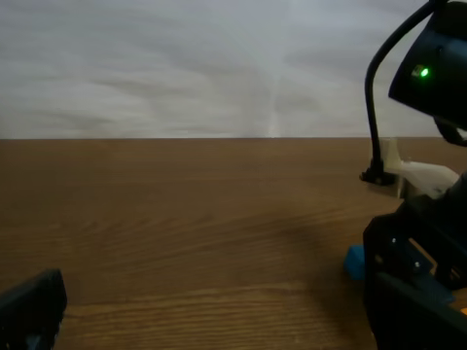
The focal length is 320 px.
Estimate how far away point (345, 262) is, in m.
0.353
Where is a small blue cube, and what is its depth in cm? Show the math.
Position in the image: (356, 259)
Edge pixels: (354, 245), (354, 279)
Apparent size = 279 − 245 = 34 px
Physical size ≈ 3.6 cm
Depth = focal length × physical size / apparent size = 320 × 3.6 / 34 = 33.9 cm
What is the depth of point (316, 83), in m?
0.637
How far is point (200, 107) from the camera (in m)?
0.623
